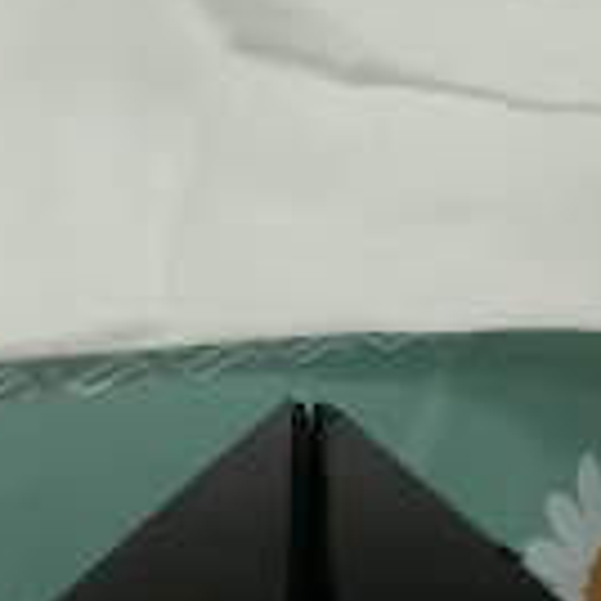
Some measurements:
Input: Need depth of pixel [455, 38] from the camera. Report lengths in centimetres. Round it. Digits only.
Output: 36
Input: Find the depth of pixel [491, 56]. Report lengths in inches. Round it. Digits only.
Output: 14
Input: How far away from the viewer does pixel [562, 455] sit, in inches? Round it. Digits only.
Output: 16
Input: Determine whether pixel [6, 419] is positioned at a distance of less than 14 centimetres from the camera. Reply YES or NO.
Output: NO
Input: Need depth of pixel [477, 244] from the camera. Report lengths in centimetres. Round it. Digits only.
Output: 37
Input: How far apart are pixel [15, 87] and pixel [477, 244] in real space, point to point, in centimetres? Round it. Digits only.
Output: 17
